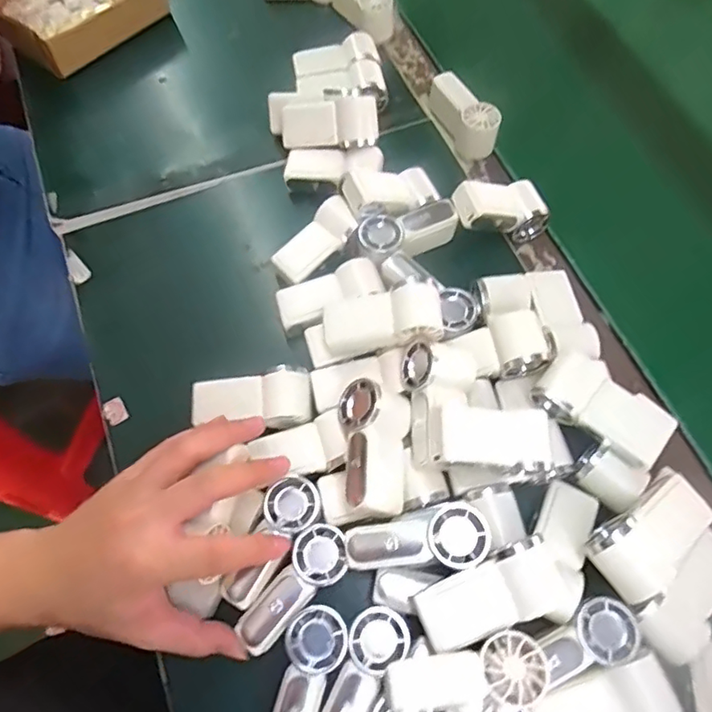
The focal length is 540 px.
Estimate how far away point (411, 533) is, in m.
0.350
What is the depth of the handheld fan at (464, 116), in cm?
56.5
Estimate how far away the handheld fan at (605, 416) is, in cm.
41.1
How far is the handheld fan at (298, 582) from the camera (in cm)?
37.7
